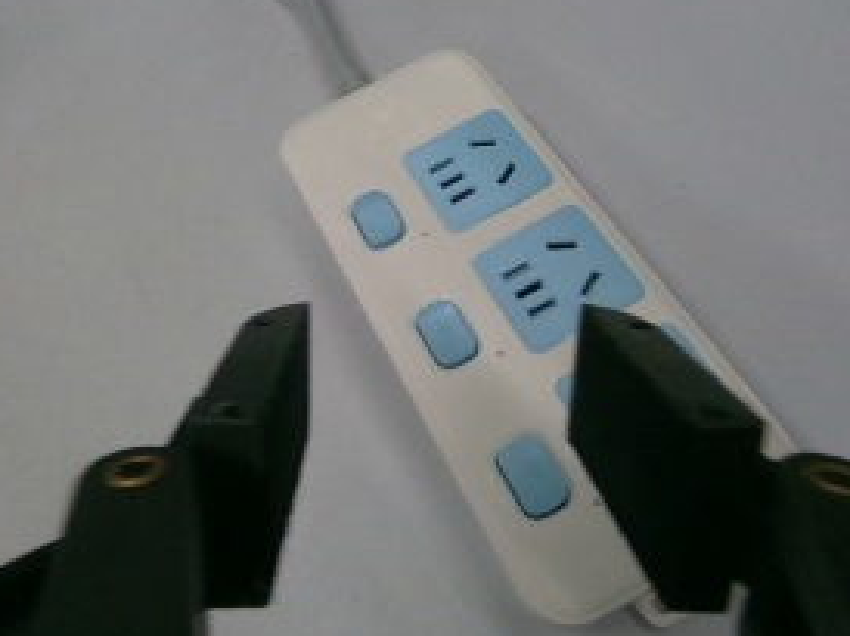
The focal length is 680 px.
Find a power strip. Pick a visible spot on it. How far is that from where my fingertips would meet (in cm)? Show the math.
Where the fingertips would meet: at (427, 343), depth: about 11.2 cm
Power strip: at (479, 246), depth: about 18.5 cm
Ahead = object depth - fingertip depth = 18.5 - 11.2 = 7.3 cm
Right of the fingertips: about 2.0 cm
Down from the fingertips: about -2.2 cm
Straight-line distance = sqrt(ahead^2 + right^2 + down^2) = sqrt(7.3^2 + 2.0^2 + (-2.2)^2) = 7.9 cm
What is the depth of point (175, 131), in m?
0.267
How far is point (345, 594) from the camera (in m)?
0.180
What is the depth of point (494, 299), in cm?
17.7
